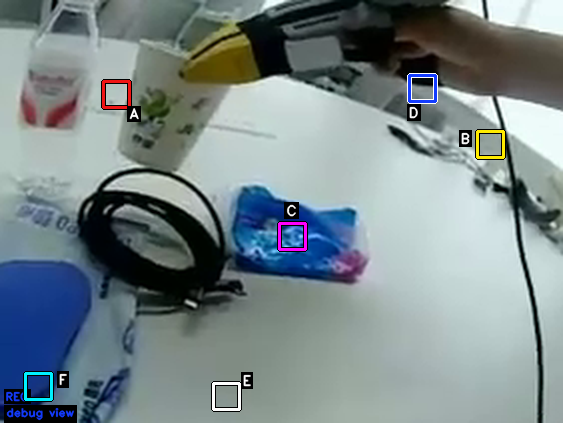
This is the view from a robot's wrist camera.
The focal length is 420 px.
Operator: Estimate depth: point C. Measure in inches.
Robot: 14.7 inches.
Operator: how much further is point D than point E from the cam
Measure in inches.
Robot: 102.0 inches.
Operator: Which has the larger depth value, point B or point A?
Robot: Point B.
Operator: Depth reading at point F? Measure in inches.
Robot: 6.3 inches.
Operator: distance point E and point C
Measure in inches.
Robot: 7.1 inches.
